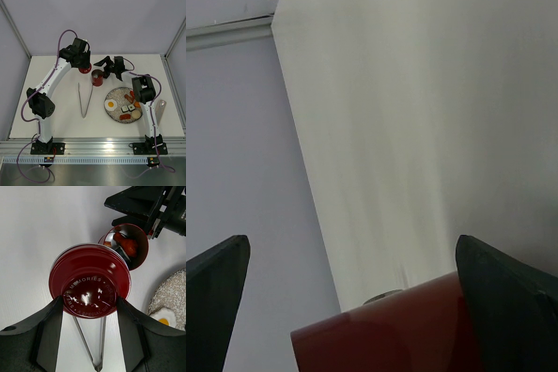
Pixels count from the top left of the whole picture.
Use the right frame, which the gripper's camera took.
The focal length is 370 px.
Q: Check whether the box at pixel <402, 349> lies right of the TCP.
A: yes
